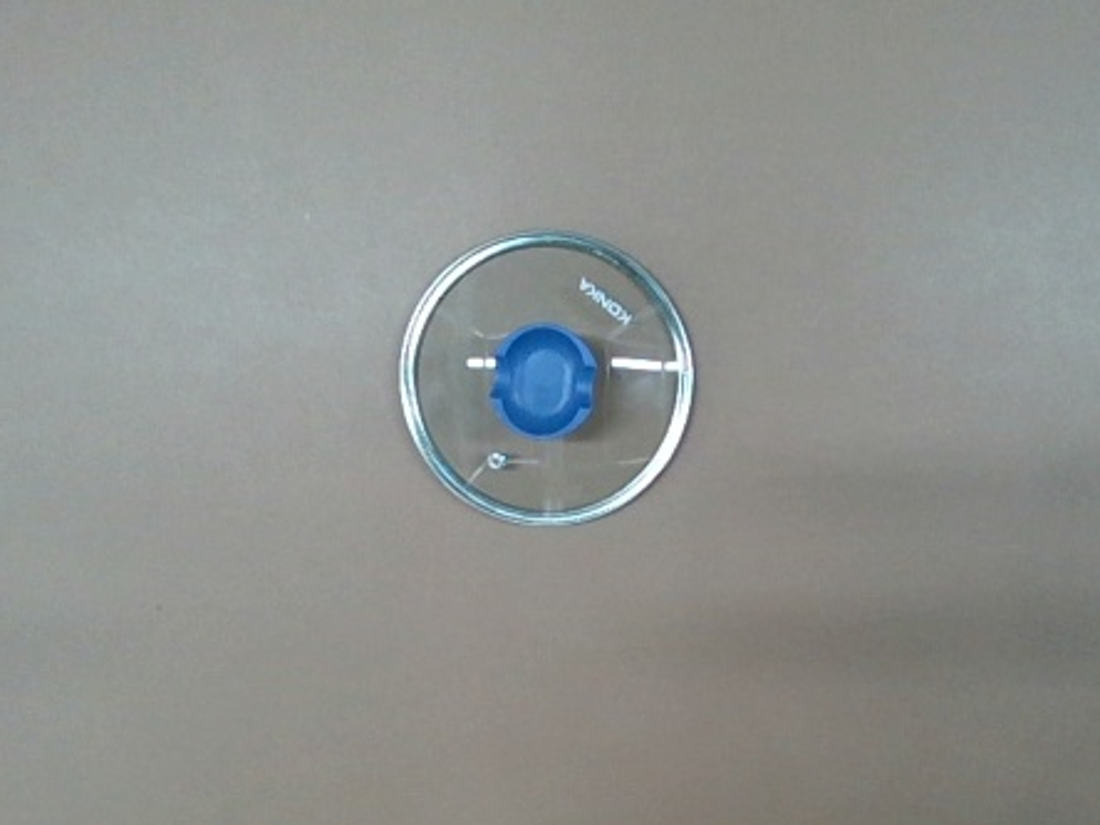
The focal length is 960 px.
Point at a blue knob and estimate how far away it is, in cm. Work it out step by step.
Location: (546, 370)
Endpoints: (539, 437), (548, 326)
Span in pixels = √((548 − 539)² + (437 − 326)²) = 111 px
True span ≈ 5.9 cm
Distance from the camera = focal length × true span ÷ span in pixels = 960 × 5.9 ÷ 111 = 51.0 cm
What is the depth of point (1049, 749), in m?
0.612
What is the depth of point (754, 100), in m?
0.541
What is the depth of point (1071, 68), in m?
0.536
